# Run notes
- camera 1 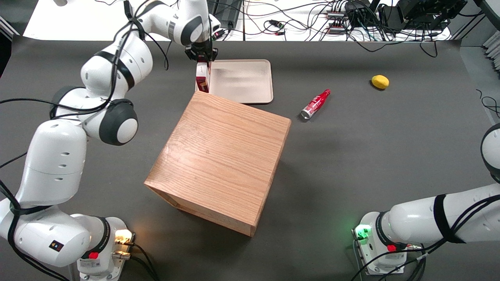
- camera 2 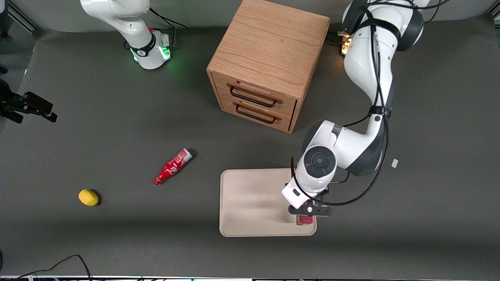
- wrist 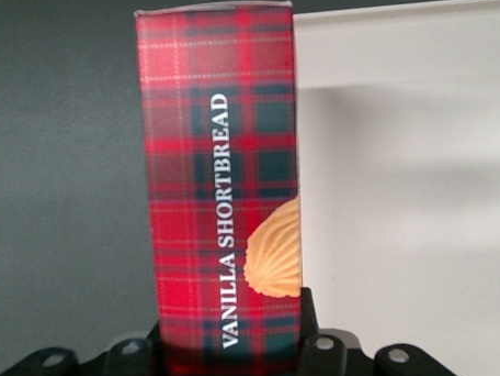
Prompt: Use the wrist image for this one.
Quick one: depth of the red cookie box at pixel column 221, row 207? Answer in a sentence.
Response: That's 11.4 centimeters.

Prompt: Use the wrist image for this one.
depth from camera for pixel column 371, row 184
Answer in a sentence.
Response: I'd say 28.3 centimeters.

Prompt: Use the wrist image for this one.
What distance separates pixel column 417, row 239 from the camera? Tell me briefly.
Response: Looks like 28.4 centimeters.

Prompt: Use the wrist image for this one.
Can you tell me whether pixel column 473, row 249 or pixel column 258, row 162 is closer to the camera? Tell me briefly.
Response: Closer: pixel column 258, row 162

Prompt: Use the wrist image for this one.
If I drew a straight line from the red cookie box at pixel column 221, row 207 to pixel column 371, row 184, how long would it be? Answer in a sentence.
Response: I'd say 19.1 centimeters.

